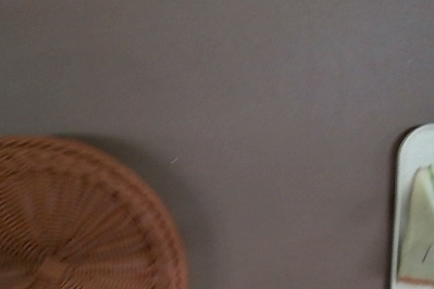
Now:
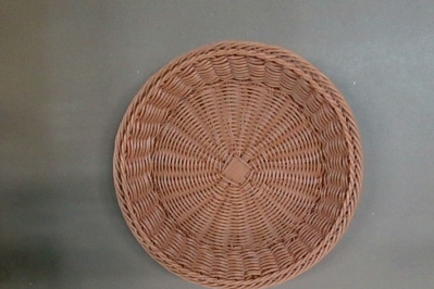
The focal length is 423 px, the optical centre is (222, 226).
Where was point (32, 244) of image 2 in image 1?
out of view
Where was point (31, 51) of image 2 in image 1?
out of view
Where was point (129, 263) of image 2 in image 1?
out of view
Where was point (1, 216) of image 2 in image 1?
out of view
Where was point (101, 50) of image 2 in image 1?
out of view
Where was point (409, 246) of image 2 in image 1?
out of view
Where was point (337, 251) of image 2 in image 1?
out of view
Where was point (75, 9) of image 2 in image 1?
out of view
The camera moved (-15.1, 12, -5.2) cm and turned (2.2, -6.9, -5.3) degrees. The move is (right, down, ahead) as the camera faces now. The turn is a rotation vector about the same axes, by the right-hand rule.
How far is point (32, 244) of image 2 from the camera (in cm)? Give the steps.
Match in image 1: out of view, so can't triangulate
Depth ≈ 59.1 cm
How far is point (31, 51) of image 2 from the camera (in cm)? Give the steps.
Match in image 1: out of view, so can't triangulate
Depth ≈ 52.5 cm
